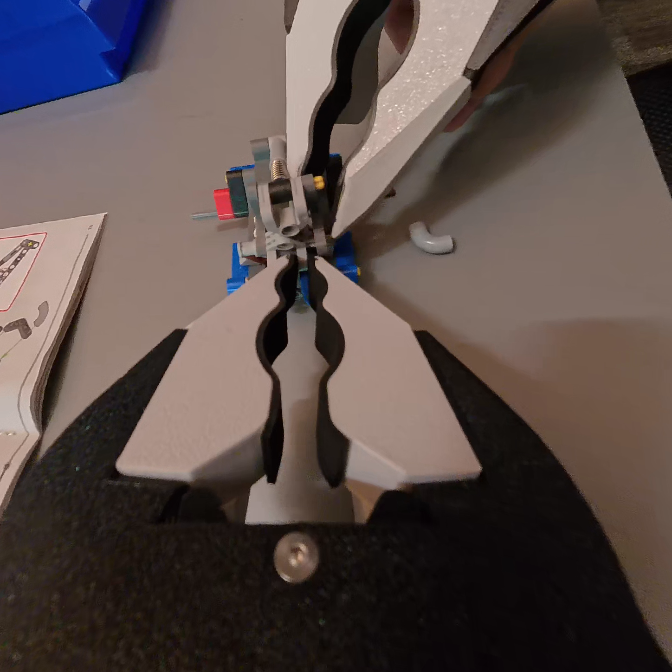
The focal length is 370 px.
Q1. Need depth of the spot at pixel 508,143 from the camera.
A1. 7.1 in

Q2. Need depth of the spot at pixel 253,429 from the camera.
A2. 2.8 in

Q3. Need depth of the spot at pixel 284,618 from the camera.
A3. 1.9 in

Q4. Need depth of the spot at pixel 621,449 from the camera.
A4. 5.5 in

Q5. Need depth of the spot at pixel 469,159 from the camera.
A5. 7.2 in

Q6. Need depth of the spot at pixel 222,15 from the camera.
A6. 10.3 in

